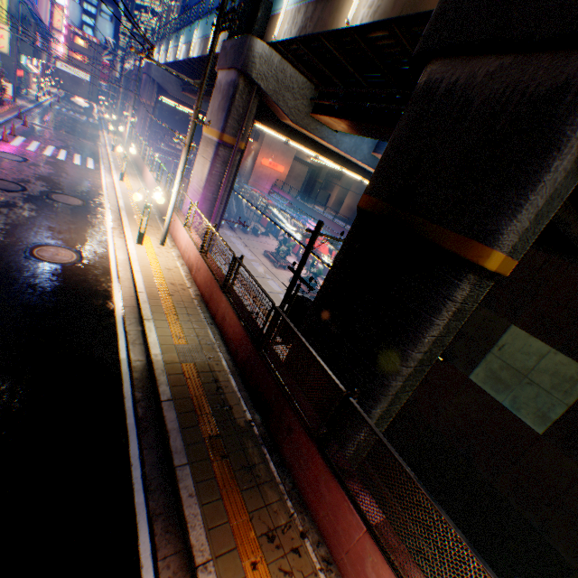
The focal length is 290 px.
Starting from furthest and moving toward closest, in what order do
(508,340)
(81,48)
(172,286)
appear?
(81,48) → (508,340) → (172,286)

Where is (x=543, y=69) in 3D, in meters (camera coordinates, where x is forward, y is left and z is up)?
(4.33, -3.81, 3.30)

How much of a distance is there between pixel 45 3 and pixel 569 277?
7110 cm

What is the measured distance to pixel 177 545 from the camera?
4.07 metres

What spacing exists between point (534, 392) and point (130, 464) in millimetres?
13924

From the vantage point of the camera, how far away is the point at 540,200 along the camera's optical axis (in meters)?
4.59

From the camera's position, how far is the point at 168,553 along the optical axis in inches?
156

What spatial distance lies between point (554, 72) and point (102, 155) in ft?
93.7

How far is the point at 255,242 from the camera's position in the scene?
41.2m

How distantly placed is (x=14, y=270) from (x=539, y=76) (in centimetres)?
1187

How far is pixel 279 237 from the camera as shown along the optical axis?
4728cm

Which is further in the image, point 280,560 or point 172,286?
point 172,286

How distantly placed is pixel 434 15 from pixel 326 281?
590 cm

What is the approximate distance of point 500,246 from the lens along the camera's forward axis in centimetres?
476

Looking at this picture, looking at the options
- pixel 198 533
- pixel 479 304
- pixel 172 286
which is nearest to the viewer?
pixel 198 533

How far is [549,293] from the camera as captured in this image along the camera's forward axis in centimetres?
1128

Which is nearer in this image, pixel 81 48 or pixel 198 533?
pixel 198 533

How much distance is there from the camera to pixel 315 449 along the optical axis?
16.4 ft

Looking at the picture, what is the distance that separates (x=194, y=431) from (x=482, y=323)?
42.4ft

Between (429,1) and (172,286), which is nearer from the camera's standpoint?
(429,1)

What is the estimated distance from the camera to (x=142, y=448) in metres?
5.04

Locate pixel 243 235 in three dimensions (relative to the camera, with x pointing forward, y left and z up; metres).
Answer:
(42.06, 6.64, 7.82)

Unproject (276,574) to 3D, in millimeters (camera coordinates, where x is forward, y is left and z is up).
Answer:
(4070, 172, -4026)
